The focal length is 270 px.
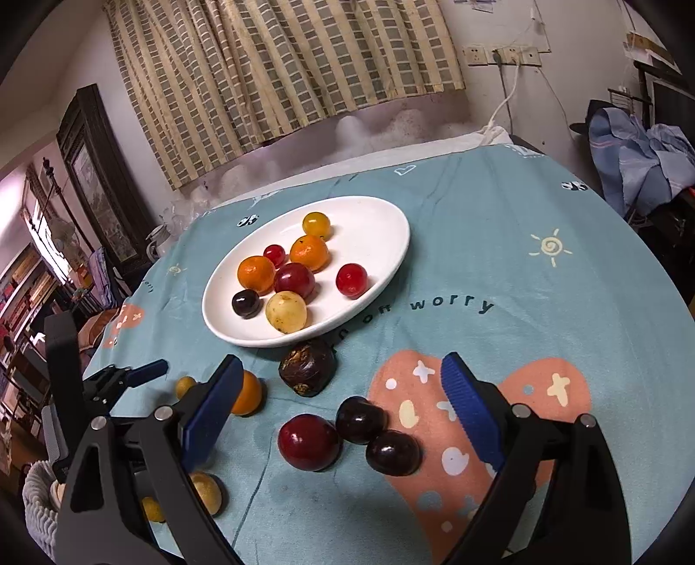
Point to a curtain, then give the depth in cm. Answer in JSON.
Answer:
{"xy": [282, 73], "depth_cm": 72.1}

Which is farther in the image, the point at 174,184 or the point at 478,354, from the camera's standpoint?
the point at 174,184

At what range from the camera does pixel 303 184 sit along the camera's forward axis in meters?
0.576

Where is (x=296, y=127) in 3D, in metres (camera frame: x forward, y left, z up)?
(0.843, 0.172, 0.568)

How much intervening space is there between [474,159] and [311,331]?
1.271 feet

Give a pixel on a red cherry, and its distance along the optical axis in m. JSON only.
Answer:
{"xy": [308, 440], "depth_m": 0.137}

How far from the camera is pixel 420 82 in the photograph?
674 millimetres

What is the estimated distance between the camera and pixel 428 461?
128 mm

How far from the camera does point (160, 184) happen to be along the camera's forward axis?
4.043ft

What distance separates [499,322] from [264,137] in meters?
1.012

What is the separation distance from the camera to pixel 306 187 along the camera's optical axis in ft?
1.832

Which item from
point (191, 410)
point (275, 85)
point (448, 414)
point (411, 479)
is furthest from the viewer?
point (275, 85)

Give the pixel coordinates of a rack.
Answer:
(645, 93)

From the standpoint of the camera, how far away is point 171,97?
2.702ft

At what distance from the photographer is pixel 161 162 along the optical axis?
1.053 metres

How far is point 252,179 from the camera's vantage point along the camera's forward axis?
1.175 m

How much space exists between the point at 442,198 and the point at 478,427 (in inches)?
12.56

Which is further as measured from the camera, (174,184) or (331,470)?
(174,184)

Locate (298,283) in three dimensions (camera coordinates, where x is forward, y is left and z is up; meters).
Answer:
(0.252, 0.044, 0.001)

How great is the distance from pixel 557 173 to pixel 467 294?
30.6cm
